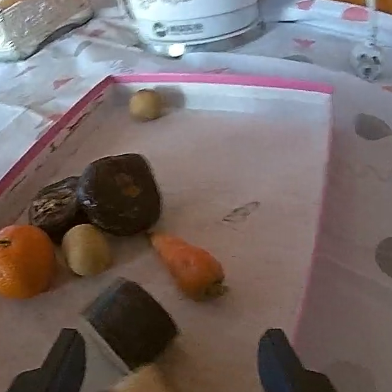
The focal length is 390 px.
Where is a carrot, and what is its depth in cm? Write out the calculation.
Position in the image: (189, 274)
Endpoints: (169, 275), (208, 251)
Size in pixels = sqrt((208 - 169)^2 + (275 - 251)^2) = 46 px
Real size: about 2.1 cm
Distance from the camera = focal length * real size / size in pixels = 390 * 2.1 / 46 = 17.8 cm
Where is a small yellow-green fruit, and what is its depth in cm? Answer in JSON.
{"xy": [86, 249], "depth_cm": 18.9}
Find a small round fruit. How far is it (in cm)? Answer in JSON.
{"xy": [146, 104], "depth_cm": 28.5}
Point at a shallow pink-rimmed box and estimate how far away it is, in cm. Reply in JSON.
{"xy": [218, 80], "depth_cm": 27.8}
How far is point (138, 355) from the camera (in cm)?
14.1
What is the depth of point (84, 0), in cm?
53.9
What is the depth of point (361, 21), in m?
0.351
